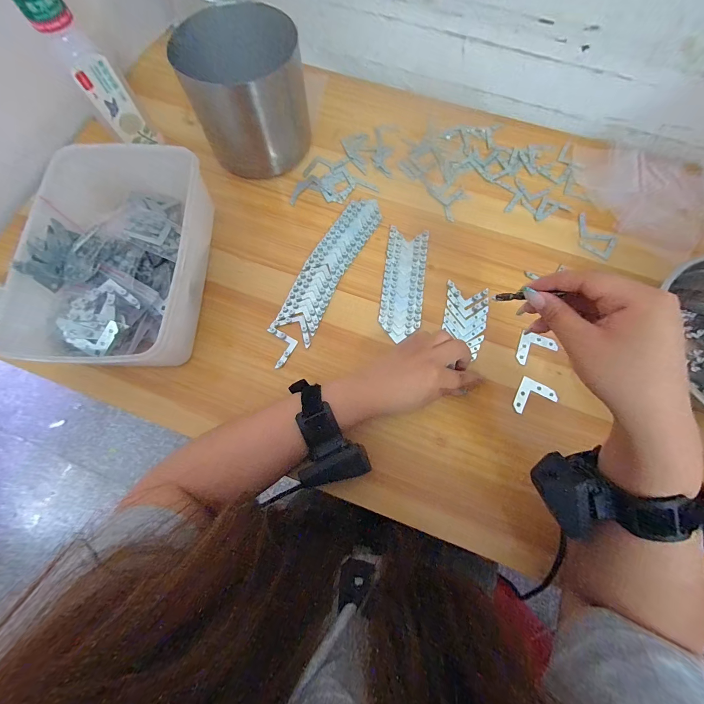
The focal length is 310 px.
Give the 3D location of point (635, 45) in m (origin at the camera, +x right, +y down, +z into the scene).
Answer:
(0.345, -0.373, 0.377)

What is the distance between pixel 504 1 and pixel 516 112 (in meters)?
0.134

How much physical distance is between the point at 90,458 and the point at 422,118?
54.94 inches

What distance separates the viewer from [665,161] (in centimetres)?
44.2

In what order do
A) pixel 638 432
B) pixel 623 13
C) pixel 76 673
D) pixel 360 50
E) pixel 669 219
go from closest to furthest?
pixel 638 432
pixel 76 673
pixel 623 13
pixel 669 219
pixel 360 50

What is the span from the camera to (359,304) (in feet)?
1.315

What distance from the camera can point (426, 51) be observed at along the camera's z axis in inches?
18.02

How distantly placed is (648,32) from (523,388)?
442 millimetres

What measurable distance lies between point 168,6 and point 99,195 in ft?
1.316

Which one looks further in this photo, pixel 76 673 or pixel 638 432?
pixel 76 673

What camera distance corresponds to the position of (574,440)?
33.1 cm

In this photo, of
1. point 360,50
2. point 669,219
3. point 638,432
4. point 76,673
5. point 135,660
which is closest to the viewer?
point 638,432

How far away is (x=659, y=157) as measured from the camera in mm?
445

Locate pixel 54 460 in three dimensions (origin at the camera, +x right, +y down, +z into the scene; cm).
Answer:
(-103.9, 38.0, 108.5)

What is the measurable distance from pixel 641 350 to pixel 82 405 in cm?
148.6

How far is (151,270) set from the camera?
1.237 ft

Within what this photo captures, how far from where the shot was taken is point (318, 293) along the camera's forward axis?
40.3 centimetres

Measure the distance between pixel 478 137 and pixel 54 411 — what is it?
1516 mm

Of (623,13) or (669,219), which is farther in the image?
(669,219)

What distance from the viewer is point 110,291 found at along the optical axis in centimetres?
34.5

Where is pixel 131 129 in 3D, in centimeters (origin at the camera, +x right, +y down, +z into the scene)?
(-30.6, -30.9, 43.1)

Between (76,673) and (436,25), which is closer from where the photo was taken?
(76,673)

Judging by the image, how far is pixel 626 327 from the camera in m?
0.197
